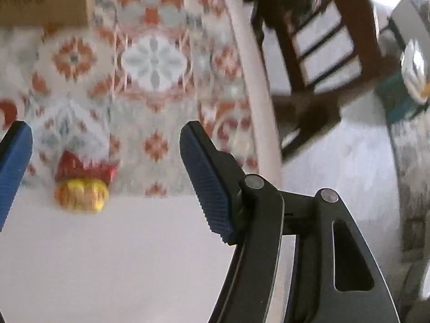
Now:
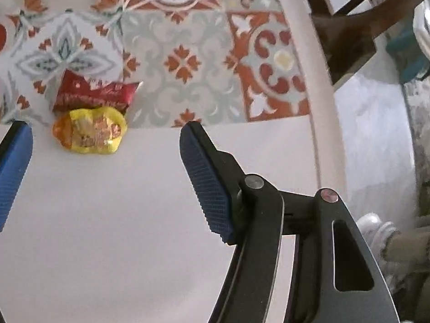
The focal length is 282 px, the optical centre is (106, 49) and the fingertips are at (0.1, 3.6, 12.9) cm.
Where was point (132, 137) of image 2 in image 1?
[113, 203]
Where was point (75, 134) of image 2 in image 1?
[71, 198]
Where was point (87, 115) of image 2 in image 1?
[80, 184]
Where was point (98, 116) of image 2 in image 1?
[88, 185]
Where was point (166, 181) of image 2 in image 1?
[137, 234]
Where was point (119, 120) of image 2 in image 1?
[103, 189]
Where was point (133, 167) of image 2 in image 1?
[114, 224]
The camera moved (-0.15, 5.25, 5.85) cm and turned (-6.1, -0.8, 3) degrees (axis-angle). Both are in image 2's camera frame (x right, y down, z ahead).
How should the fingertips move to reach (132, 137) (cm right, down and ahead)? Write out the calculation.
In image 1: (113, 203)
Lens distortion: too large to triangulate
Depth by eye: about 18.4 cm
Right of the camera: about 1.8 cm
Down from the camera: about 6.0 cm
Offset = (right, down, depth) - fingertips = (1.8, 6.0, 18.4) - (0.1, 3.6, 12.9) = (1.7, 2.4, 5.5) cm
If I closed now, would that point be between the fingertips? no
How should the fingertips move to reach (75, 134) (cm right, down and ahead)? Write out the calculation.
In image 1: (71, 198)
Lens distortion: too large to triangulate
Depth by eye: about 17.3 cm
Right of the camera: about -2.0 cm
Down from the camera: about 5.4 cm
Offset = (right, down, depth) - fingertips = (-2.0, 5.4, 17.3) - (0.1, 3.6, 12.9) = (-2.1, 1.8, 4.4) cm
If I closed now, would that point be between the fingertips? no
